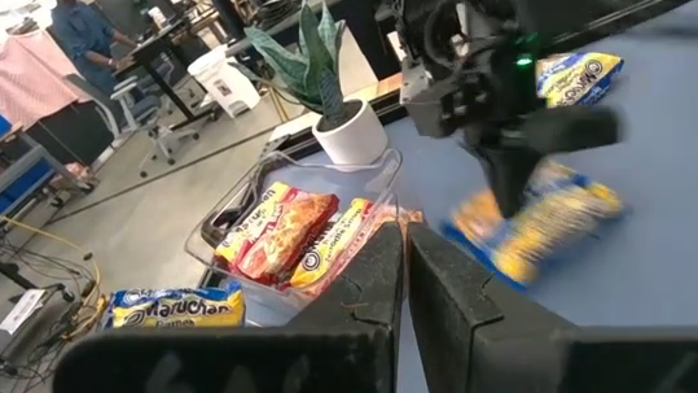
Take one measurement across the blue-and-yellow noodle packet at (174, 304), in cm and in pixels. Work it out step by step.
Real size ≈ 11.2 cm
Edge pixels: (109, 305), (243, 304)
Size in the image = √((243 - 109)² + (305 - 304)²) = 134 px
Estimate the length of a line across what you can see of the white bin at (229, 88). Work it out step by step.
Real size ≈ 60.5 cm
Edge pixels: (204, 56), (244, 111)
Size in the image = √((244 - 204)² + (111 - 56)²) = 68 px
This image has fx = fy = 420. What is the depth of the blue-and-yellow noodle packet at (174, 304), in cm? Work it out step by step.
Distance from the camera = focal length · real size / size in the image = 420 · 11.2 / 134 = 35.1 cm
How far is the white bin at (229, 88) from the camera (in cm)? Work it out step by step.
Distance from the camera = focal length · real size / size in the image = 420 · 60.5 / 68 = 373.7 cm
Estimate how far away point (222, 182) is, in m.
3.071
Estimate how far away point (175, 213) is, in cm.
304.7
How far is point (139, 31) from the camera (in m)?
3.952
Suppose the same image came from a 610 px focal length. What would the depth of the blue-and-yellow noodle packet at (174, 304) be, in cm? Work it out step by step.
Distance from the camera = focal length · real size / size in the image = 610 · 11.2 / 134 = 51.0 cm
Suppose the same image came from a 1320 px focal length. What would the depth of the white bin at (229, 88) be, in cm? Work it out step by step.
Distance from the camera = focal length · real size / size in the image = 1320 · 60.5 / 68 = 1174.4 cm
